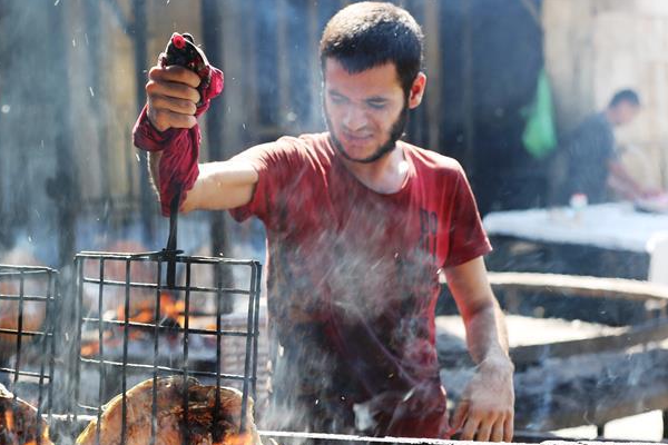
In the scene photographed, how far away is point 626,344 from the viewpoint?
571 cm

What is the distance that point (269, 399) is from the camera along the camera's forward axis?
154 inches

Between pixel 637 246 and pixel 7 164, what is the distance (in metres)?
6.61

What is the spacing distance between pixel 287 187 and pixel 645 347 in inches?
148

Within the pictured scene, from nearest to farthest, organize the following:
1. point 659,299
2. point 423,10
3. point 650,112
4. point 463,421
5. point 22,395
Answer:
point 463,421 → point 22,395 → point 659,299 → point 423,10 → point 650,112

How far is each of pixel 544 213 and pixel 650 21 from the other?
3.61m

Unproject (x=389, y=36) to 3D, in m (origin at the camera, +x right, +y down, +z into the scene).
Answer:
(0.22, -0.74, 3.77)

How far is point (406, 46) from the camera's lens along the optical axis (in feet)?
12.5

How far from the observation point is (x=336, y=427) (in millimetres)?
3814

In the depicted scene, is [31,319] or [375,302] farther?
[31,319]

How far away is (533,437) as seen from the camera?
13.7 feet

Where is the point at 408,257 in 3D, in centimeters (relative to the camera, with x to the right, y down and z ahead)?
(31, 15, 389)

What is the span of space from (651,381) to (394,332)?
295 cm

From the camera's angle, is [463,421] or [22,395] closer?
[463,421]

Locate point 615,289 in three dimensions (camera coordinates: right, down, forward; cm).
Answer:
(212, 51, 711)

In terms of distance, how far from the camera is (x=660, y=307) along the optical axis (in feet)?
24.3

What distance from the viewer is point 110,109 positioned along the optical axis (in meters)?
10.4

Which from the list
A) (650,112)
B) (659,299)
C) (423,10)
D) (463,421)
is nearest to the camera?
(463,421)

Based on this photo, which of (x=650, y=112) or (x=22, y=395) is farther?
(x=650, y=112)

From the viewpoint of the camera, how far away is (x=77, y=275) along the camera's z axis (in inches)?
134

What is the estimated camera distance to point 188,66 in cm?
272

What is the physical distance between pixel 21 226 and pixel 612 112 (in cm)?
751

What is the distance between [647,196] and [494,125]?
2.28 metres
